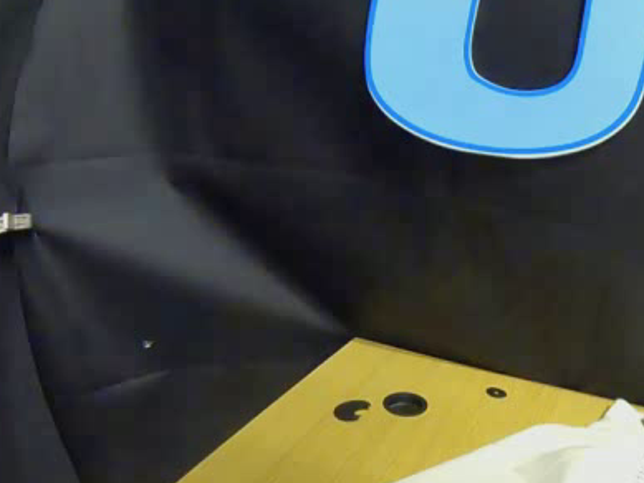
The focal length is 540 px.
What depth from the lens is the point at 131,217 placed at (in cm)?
73.9

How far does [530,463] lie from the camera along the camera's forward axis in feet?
1.542

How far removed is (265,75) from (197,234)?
264 mm

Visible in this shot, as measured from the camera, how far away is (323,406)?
23.90 inches

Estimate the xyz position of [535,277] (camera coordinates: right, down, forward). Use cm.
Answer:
(24.1, 4.2, 56.5)

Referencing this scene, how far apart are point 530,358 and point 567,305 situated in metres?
0.106

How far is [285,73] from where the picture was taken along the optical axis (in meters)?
0.621

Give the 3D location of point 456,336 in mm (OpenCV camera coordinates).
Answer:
(173, 140, 661)

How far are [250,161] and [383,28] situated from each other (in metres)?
0.253

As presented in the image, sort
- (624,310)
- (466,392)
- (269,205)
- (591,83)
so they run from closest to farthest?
1. (591,83)
2. (624,310)
3. (466,392)
4. (269,205)

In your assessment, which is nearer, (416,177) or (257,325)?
(416,177)

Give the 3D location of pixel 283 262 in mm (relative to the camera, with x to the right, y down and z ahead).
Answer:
(-53, 30, 736)

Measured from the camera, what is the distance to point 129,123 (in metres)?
0.729

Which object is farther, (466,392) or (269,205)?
(269,205)

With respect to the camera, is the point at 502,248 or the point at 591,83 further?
the point at 502,248

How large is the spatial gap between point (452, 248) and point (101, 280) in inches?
19.41

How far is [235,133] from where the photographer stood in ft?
2.247

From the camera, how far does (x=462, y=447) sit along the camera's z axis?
50.9 cm

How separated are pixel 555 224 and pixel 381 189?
204mm

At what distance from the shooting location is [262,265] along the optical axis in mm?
752

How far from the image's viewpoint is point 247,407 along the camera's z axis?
2.589ft

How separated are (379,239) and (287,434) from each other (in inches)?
11.11

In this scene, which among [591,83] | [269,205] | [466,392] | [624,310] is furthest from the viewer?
[269,205]
